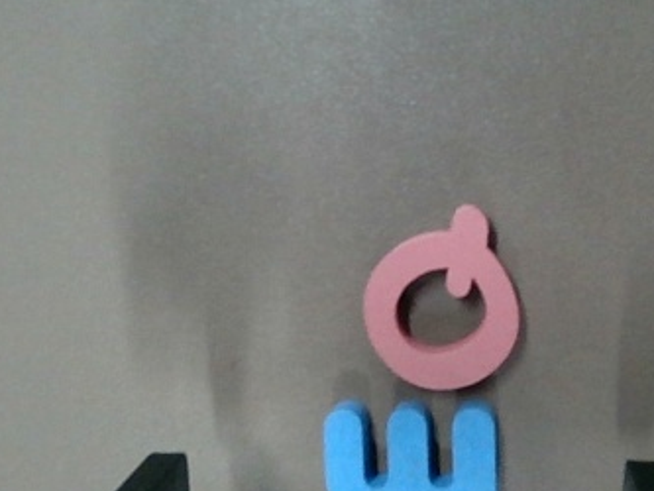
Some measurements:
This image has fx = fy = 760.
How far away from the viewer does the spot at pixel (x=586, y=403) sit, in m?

0.159 meters

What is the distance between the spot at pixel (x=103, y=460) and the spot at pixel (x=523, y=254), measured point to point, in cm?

10.7 centimeters

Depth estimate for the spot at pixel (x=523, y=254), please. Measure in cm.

15.9 centimeters

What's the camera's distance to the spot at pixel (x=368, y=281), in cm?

16.7 centimeters

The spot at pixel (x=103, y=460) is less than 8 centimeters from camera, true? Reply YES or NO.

NO

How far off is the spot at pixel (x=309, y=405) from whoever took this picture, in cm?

17.3 centimeters

